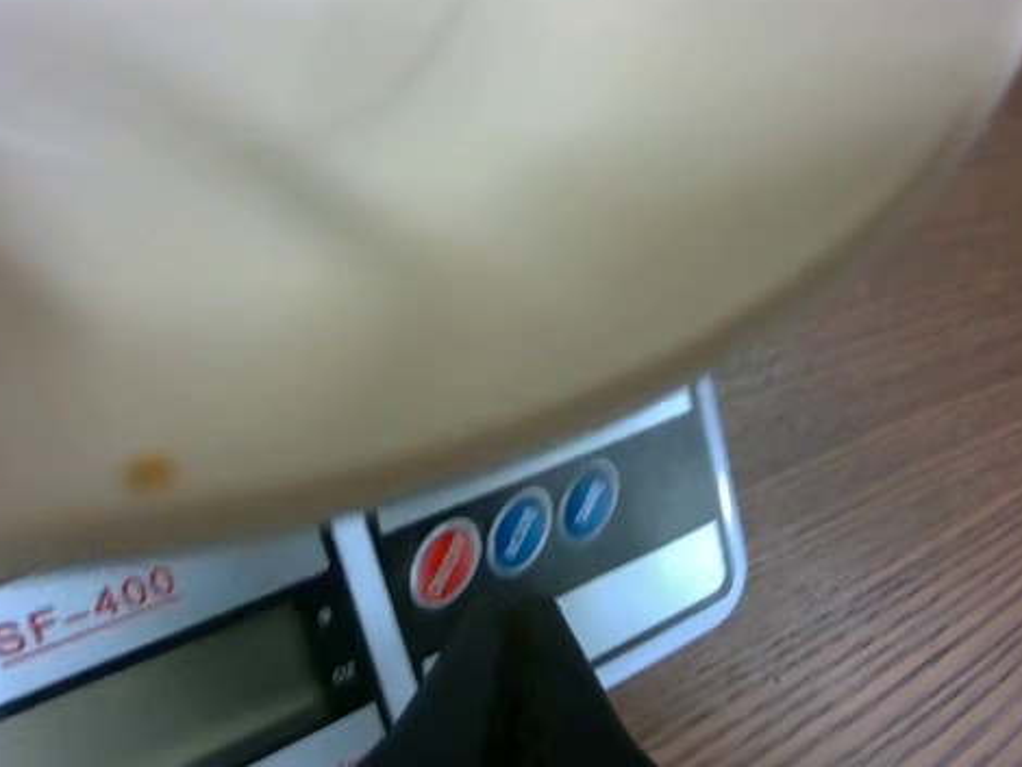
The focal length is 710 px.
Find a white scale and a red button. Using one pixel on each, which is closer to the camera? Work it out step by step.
White scale: pixel (675, 572), depth ≈ 13.9 cm
Red button: pixel (451, 559), depth ≈ 11.9 cm
Comparison: 11.9 < 13.9
Closer: red button
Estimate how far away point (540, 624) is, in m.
0.081
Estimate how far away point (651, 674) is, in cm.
15.4
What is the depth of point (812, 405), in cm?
17.8
